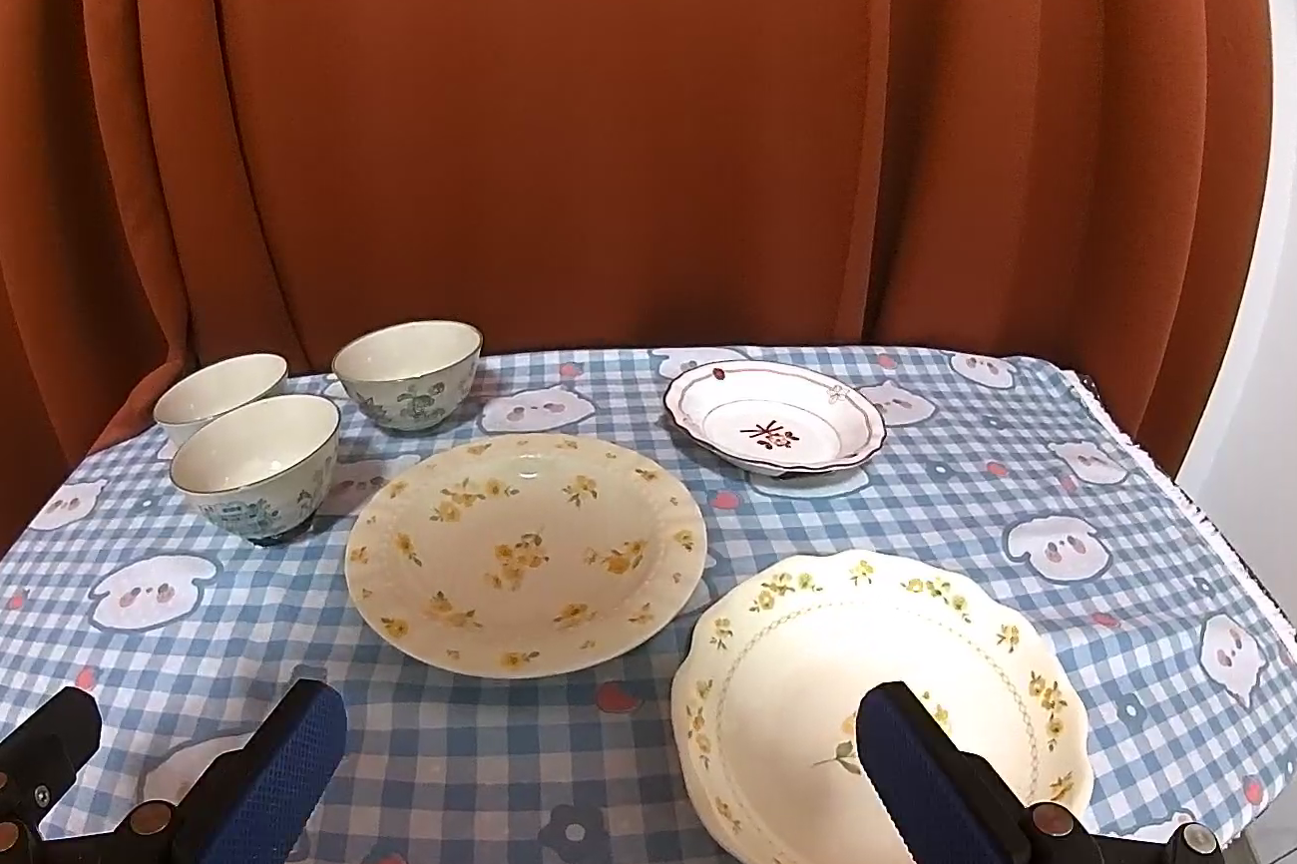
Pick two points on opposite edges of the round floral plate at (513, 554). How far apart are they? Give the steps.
Physical size ≈ 19.8 cm
Edges: (345, 556), (704, 556)
Size in pixels = 704 - 345 = 359 px
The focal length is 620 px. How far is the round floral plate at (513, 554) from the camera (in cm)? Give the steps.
Distance from the camera = focal length × physical size / size in pixels = 620 × 19.8 / 359 = 34.2 cm
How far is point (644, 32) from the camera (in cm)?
40.4
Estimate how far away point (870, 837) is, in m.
0.221
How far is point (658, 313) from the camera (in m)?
0.594
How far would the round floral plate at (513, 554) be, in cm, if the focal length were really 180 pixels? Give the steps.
Distance from the camera = focal length × physical size / size in pixels = 180 × 19.8 / 359 = 9.9 cm
